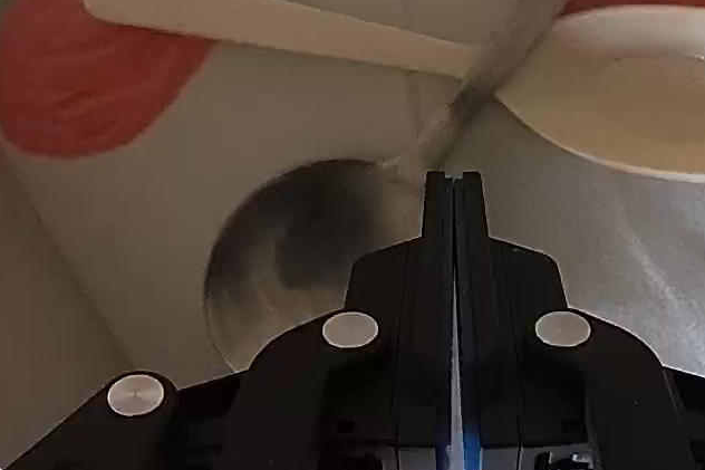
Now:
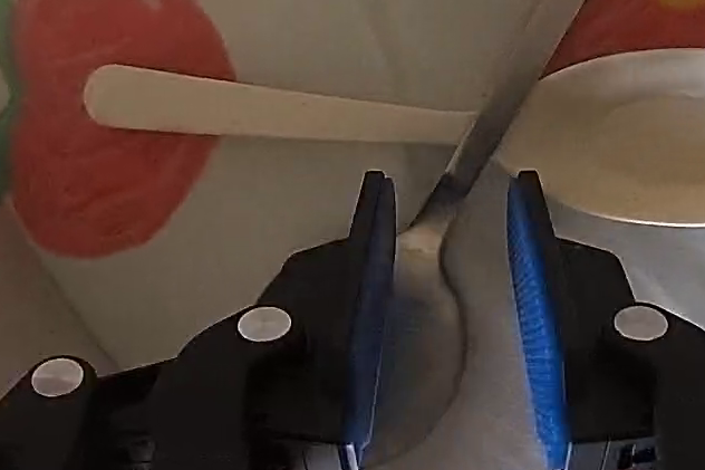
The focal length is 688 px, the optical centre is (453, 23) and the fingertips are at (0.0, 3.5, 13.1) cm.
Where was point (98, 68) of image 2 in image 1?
out of view
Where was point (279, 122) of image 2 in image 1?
[283, 34]
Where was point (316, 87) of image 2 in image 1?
[325, 4]
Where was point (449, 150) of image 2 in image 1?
[453, 82]
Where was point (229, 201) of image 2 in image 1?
[218, 108]
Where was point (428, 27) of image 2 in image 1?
out of view
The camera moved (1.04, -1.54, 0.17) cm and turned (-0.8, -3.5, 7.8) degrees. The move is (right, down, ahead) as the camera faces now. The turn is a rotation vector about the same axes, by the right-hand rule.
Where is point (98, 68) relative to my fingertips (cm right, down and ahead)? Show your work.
Same point in image 1: out of view, so can't triangulate
Estimated depth: about 14.4 cm
Right of the camera: about -8.2 cm
Down from the camera: about 1.0 cm
From the fingertips = (right, down, depth) - fingertips = (-8.2, 1.0, 14.4) - (0.0, 3.5, 13.1) = (-8.2, -2.5, 1.3) cm
Is that point where the fingertips would close? no
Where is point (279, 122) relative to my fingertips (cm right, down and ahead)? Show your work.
Same point in image 1: (283, 34)
Lens distortion: small
With the camera's turn undone = (283, 34) rotated by (0.8, 3.5, -7.8) degrees = (329, 44)
Shift in y = 44 - 122 = -78 px
Pixels from centre = 44 - 23 = 21 px
Depth = (focal length * move down - pixels from centre * move ahead) / shift = (688 * (-1.54) - 21 * 0.17) / (-78) = (-1059.52 - 3.57) / (-78) = -1063.09 / (-78) = 13.6 cm
Right of the camera = (x - centre x) * depth / focal length = (279 - 453) * 13.6 / 688 = -3.4 cm
Down from the camera = (y - centre y) * depth / focal length = (122 - 23) * 13.6 / 688 = 2.0 cm
From the fingertips = (right, down, depth) - fingertips = (-3.4, 2.0, 13.6) - (0.0, 3.5, 13.1) = (-3.4, -1.5, 0.5) cm
Is that point where the fingertips would close? maybe
